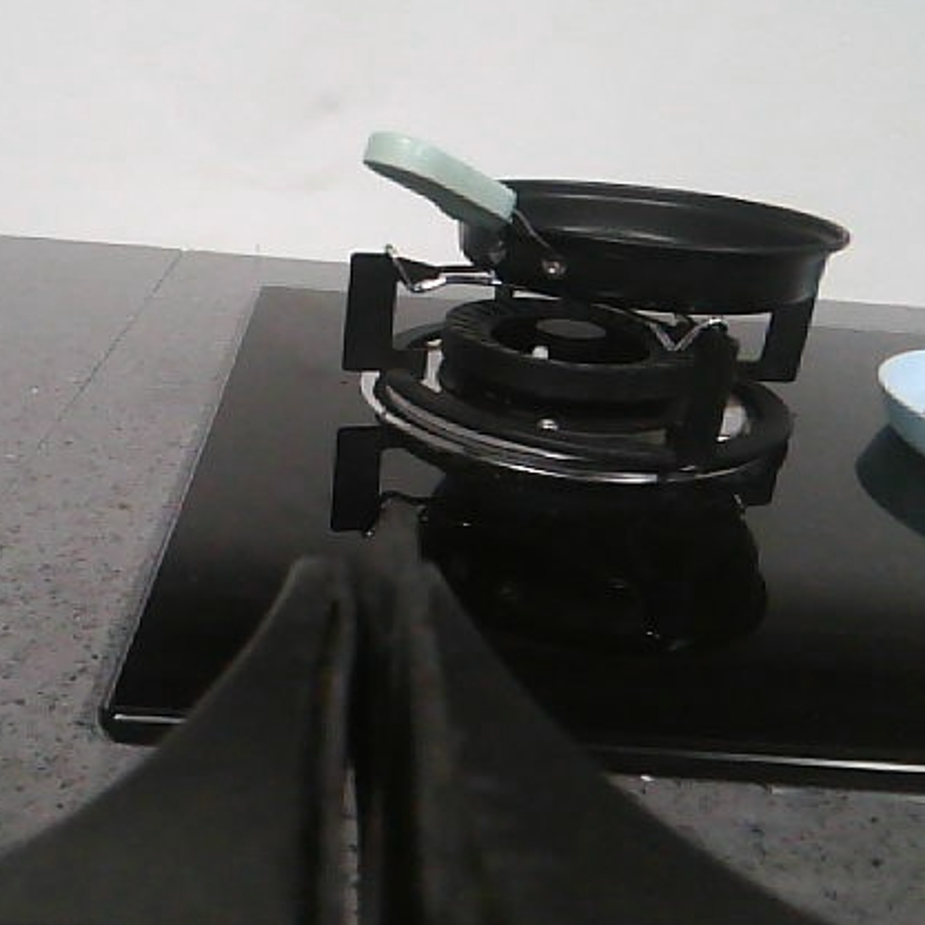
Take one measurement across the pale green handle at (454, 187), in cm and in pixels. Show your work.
Real size ≈ 5.6 cm
Edge pixels: (368, 140), (508, 217)
Apparent size = √((508 − 368)² + (217 − 140)²) = 160 px
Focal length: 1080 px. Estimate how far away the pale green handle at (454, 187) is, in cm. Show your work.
Distance from the camera = focal length × real size ÷ apparent size = 1080 × 5.6 ÷ 160 = 37.8 cm
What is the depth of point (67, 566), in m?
0.325
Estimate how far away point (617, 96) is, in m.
0.699
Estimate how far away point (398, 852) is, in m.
0.082
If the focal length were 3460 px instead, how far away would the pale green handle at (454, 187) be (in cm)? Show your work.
Distance from the camera = focal length × real size ÷ apparent size = 3460 × 5.6 ÷ 160 = 121.1 cm
